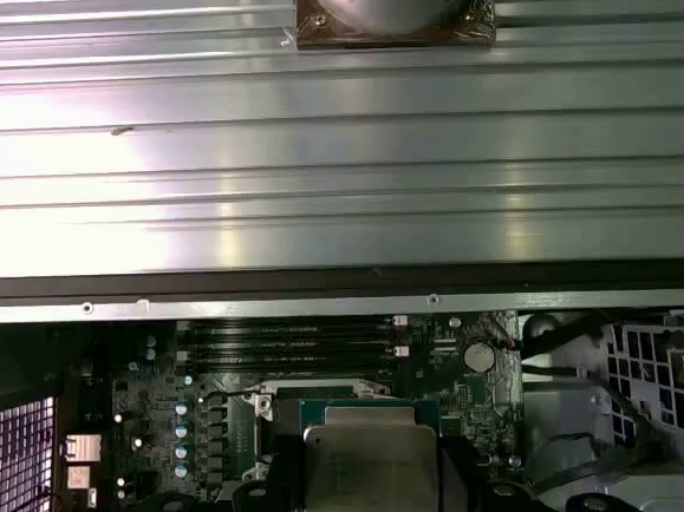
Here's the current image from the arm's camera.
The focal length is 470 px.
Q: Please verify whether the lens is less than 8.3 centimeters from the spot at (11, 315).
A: no
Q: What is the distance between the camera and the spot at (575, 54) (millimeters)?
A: 371 millimeters
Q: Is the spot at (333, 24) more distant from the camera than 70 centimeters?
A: no
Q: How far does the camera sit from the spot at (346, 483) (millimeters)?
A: 147 millimeters
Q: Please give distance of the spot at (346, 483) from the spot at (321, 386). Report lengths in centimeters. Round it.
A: 18 centimeters
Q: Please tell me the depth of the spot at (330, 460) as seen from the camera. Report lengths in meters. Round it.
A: 0.15 meters
